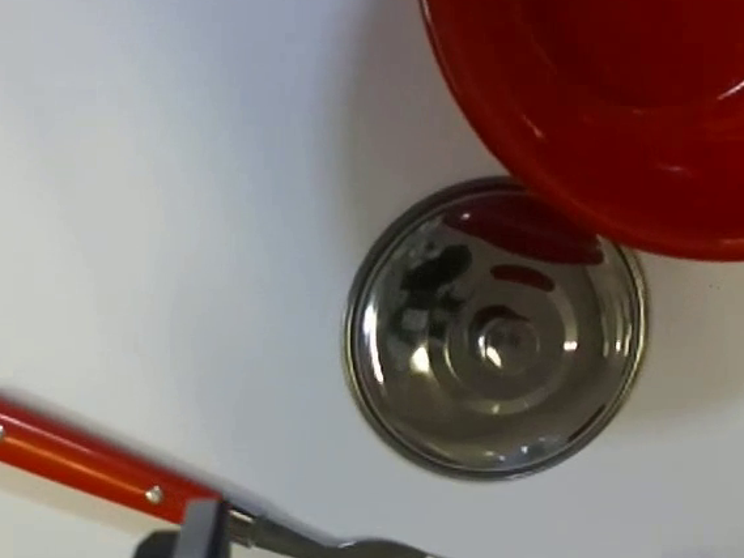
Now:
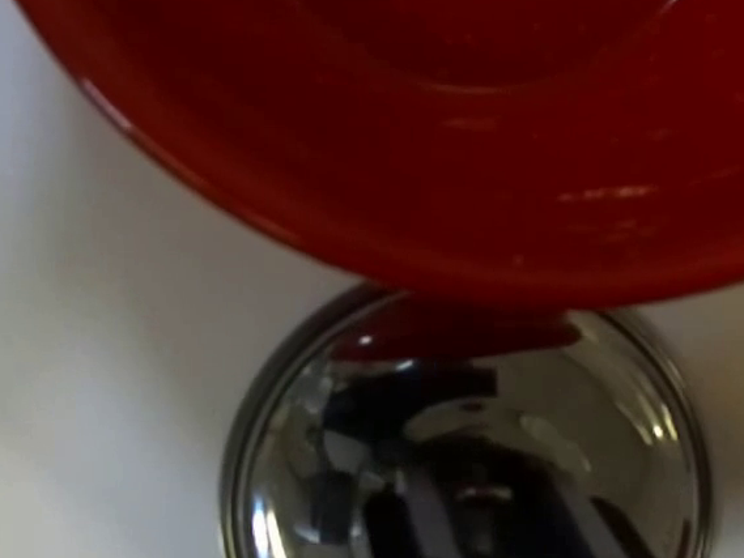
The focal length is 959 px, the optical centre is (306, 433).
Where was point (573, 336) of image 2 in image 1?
[598, 259]
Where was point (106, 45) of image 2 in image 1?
[452, 19]
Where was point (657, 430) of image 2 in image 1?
[617, 345]
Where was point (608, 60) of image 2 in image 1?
[680, 114]
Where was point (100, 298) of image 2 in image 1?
[332, 139]
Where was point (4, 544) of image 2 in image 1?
[215, 268]
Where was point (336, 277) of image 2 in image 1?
[475, 181]
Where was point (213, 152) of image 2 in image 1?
[482, 95]
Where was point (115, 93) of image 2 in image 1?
[447, 46]
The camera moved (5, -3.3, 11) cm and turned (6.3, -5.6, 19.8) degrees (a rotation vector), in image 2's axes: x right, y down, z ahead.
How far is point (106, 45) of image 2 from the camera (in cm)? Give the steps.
Match in image 1: (452, 19)
Lens distortion: small
With the camera's turn undone = (452, 19) rotated by (-6.3, 5.6, -19.8) degrees = (411, 93)
Disparity in x = 411 - 106 = 305 px
Pixels from centre = 411 - 306 = 105 px
Depth = (focal length × move right - pixels from centre × move ahead) / disparity = (959 × 5 - 105 × 11) / 305 = (4795 - 1155) / 305 = 3640 / 305 = 11.9 cm
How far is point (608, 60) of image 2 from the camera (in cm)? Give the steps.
Match in image 1: (680, 114)
Lens distortion: small
With the camera's turn undone = (680, 114) rotated by (-6.3, 5.6, -19.8) degrees = (660, 94)
Disparity in x = 660 - 608 = 52 px
Pixels from centre = 660 - 306 = 354 px
Depth = (focal length × move right - pixels from centre × move ahead) / disparity = (959 × 5 - 354 × 11) / 52 = (4795 - 3894) / 52 = 901 / 52 = 17.3 cm
